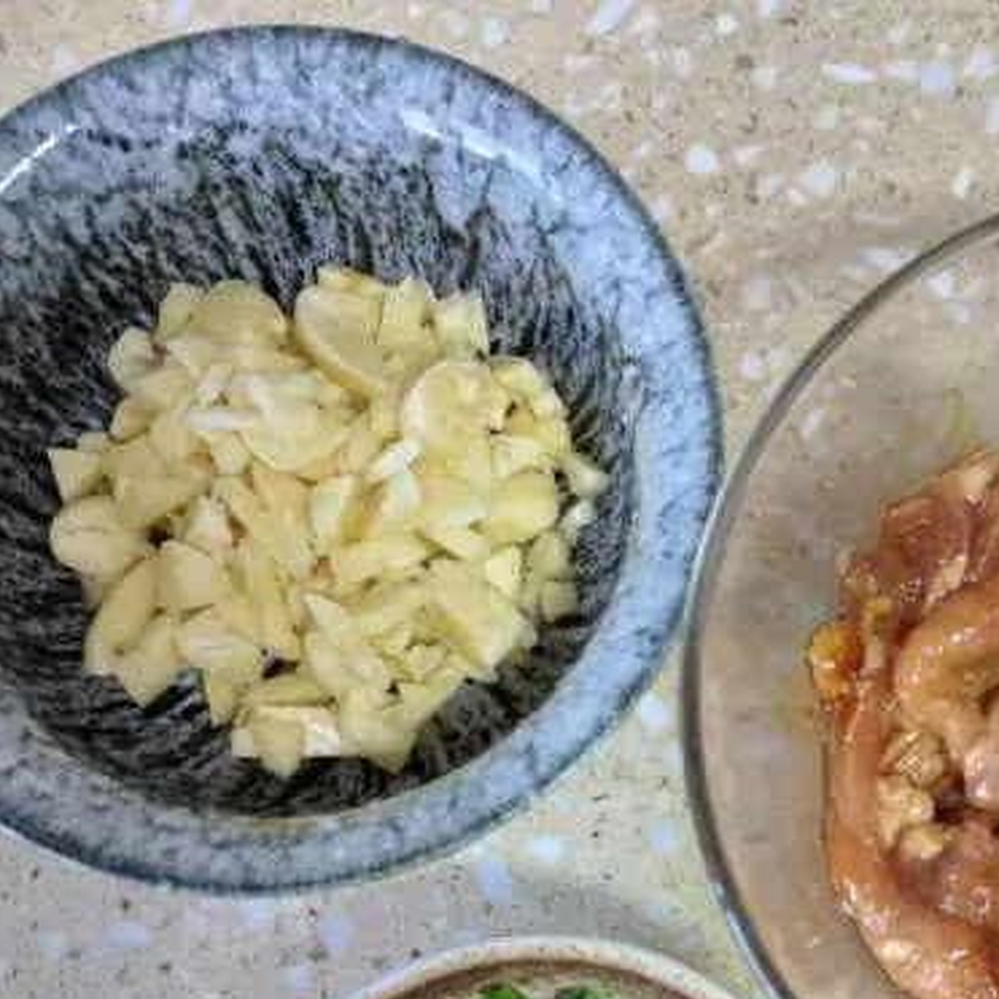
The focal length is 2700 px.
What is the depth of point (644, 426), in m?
0.43
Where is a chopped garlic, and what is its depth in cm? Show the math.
Position in the image: (319, 510)
Edge pixels: (55, 553), (599, 472)
Size in pixels = sqrt((599 - 55)**2 + (553 - 472)**2) = 550 px
Physical size ~ 9.2 cm
Depth = focal length * physical size / size in pixels = 2700 * 9.2 / 550 = 45.2 cm
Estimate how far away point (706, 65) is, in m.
0.50
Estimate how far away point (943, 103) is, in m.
0.49
